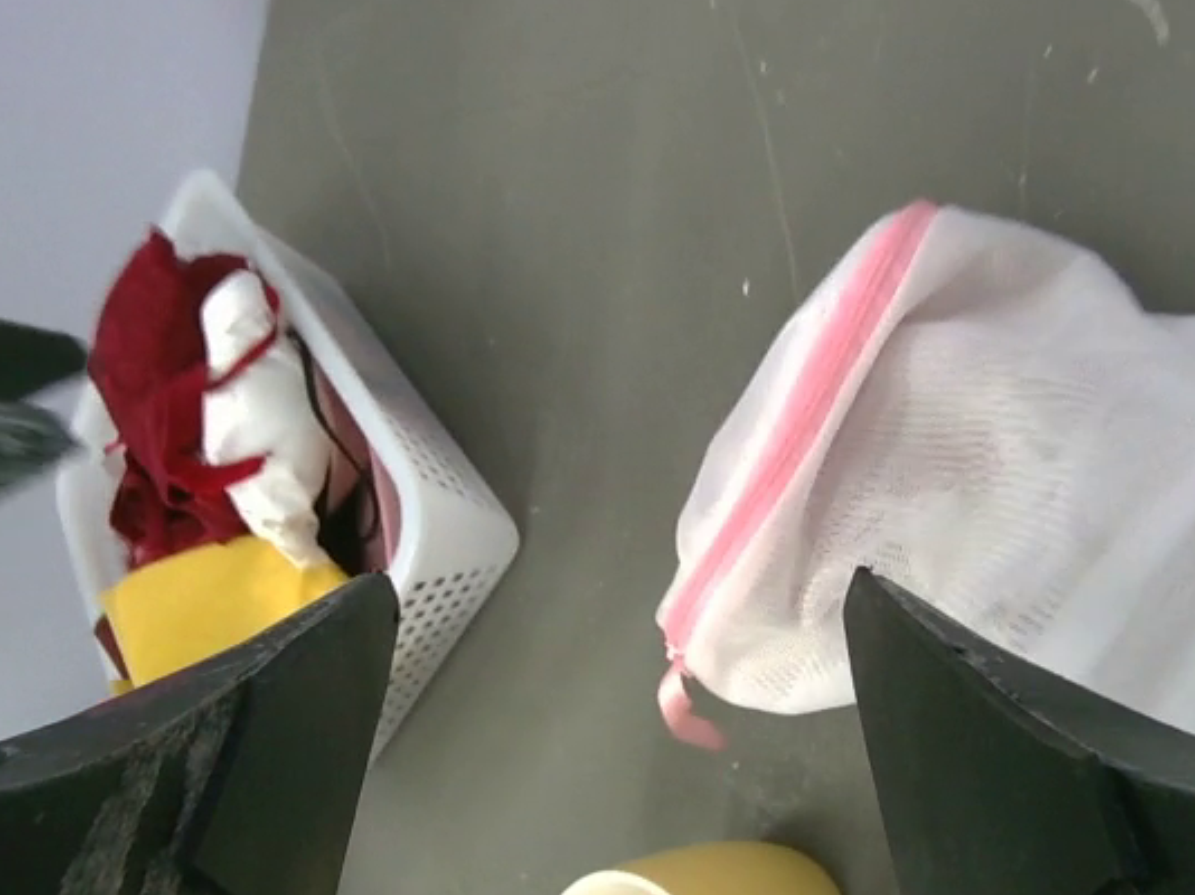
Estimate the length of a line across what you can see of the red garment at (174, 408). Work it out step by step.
Real size ≈ 16.3 cm
Edges: (161, 556), (188, 260)
Size in the image = sqrt((188 - 161)^2 + (556 - 260)^2) = 297 px
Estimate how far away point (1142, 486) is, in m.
0.224
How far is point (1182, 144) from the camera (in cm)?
30.0
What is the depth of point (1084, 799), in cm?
7.2
